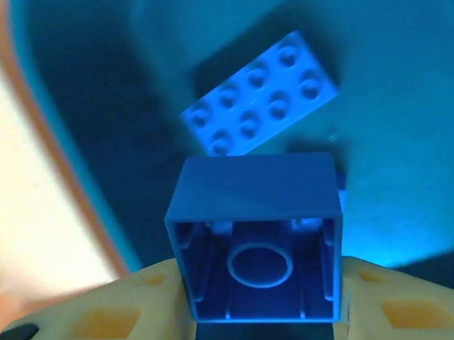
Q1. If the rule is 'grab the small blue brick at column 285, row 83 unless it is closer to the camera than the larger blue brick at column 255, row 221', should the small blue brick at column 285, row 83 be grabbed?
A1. Yes

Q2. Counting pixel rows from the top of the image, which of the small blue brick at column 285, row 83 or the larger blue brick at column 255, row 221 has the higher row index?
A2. The larger blue brick

